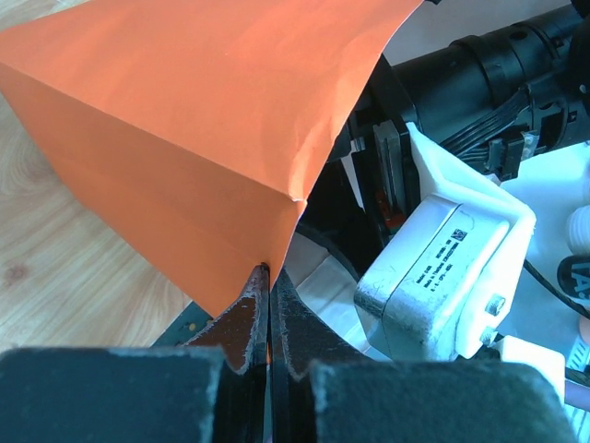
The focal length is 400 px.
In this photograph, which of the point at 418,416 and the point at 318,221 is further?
the point at 318,221

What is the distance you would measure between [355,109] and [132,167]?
0.096 metres

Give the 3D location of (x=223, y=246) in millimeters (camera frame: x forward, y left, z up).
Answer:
(148, 27, -9)

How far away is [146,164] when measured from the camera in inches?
5.97

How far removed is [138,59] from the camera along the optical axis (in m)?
0.164

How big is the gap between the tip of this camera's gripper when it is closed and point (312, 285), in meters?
0.265

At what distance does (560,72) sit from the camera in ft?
0.493

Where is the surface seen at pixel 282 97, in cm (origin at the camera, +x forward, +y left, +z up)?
(12.7, 0.4, 4.0)

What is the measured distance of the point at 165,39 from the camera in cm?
16.8

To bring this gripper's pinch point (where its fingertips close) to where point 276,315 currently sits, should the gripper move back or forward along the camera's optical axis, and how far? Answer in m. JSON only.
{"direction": "back", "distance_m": 0.052}

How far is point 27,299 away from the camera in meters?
0.287

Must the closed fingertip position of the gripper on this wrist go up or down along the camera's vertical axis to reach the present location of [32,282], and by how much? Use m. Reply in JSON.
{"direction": "down", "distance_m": 0.028}

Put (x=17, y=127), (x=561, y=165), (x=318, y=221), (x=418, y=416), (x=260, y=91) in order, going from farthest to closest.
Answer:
(x=561, y=165), (x=17, y=127), (x=318, y=221), (x=260, y=91), (x=418, y=416)

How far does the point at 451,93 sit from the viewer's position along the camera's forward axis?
15.3 cm

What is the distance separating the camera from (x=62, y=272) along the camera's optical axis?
0.301 metres

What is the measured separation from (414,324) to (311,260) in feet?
1.005

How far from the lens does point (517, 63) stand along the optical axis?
152 mm

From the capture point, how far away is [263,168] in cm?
11.6

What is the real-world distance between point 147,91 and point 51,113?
78 millimetres

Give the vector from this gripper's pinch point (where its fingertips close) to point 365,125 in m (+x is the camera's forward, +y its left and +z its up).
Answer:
(0.015, -0.038, 0.058)

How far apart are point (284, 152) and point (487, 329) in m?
0.073

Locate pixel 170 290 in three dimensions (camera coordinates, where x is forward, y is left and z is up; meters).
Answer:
(0.342, 0.110, -0.060)

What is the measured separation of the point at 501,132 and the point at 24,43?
23.8cm

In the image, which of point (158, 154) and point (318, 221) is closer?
point (158, 154)

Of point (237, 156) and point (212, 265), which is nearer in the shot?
point (237, 156)

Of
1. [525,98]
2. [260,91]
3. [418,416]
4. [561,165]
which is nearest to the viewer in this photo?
[418,416]

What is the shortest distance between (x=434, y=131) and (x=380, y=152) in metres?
0.030
